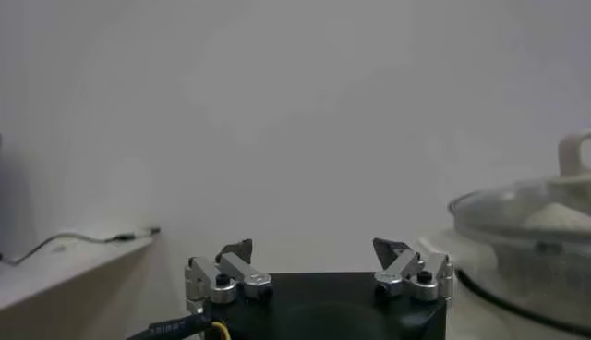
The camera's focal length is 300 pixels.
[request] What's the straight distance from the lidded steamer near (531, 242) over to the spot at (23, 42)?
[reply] I'd say 0.887 m.
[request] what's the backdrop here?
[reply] A plain, light grey or white wall fills most of the background.
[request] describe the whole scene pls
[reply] The open jaws of a gripper, metal with dark tips, stick up from a black body at the bottom of the frame. On the right is a pale appliance with a clear lid and a handle, partly cut off, with a black cable near it. On the left a white ledge has a thin dark cable lying on it, and a plain wall is behind everything.
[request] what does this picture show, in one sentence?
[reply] A robot gripper with its jaws open in front of a plain wall, with a clear-lidded pale appliance on the right and a cable on a white ledge on the left.
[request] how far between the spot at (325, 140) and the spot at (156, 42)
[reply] Just about 0.392 m.
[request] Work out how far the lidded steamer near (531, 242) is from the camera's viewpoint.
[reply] It's about 0.221 m away.
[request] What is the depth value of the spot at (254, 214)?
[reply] I'd estimate 0.608 m.
